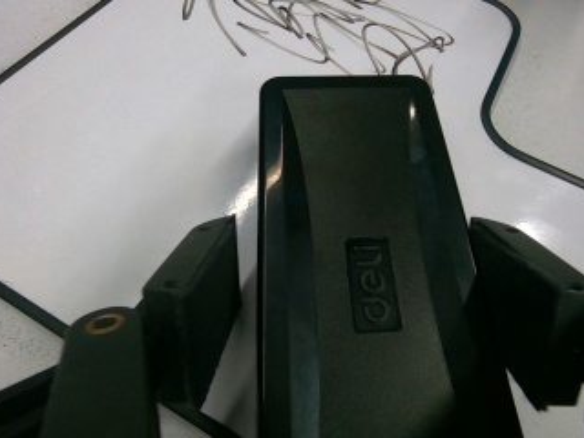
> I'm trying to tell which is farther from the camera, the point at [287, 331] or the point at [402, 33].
the point at [402, 33]
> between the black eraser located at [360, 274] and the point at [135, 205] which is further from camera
the point at [135, 205]
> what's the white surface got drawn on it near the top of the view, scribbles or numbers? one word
scribbles
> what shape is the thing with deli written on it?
a rounded rectangle
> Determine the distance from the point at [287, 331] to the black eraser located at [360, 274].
~1.7cm
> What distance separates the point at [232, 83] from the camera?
~15.1cm
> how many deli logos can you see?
just one
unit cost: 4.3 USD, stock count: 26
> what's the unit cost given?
4.3 USD
